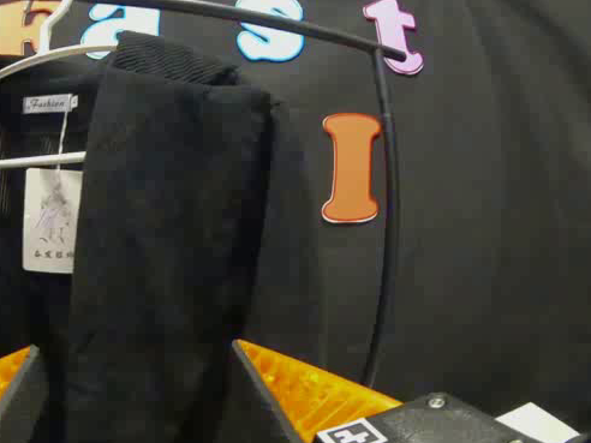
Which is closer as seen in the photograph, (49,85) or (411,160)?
(49,85)

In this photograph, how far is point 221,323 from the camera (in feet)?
0.796

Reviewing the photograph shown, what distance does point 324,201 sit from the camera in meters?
1.023

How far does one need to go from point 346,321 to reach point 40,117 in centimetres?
93.8

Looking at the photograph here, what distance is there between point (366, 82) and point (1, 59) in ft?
3.237

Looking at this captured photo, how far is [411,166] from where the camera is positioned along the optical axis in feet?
3.593

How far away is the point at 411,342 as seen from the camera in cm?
110.1

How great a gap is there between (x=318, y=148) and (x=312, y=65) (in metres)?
0.279

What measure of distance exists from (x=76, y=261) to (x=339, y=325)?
2.963ft

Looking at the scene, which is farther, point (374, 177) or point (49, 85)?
point (374, 177)

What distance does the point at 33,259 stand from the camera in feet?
0.865

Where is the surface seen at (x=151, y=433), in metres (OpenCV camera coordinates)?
(-0.083, 0.183, 0.235)

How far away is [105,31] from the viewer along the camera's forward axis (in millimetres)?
879

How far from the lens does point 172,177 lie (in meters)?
0.222

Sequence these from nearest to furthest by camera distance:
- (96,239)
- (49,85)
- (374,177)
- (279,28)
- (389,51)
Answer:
(96,239) → (49,85) → (279,28) → (389,51) → (374,177)

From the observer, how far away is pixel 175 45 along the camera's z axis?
238mm

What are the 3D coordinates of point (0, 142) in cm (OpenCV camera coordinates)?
(-26.2, -7.9, 26.4)

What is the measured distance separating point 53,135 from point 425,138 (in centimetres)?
105.3

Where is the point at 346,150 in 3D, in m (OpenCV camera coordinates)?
(0.146, -0.206, 1.031)

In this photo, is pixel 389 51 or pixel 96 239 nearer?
pixel 96 239

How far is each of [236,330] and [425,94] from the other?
43.55 inches

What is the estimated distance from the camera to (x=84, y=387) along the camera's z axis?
0.210m

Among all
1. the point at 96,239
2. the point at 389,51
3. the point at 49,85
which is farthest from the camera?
the point at 389,51
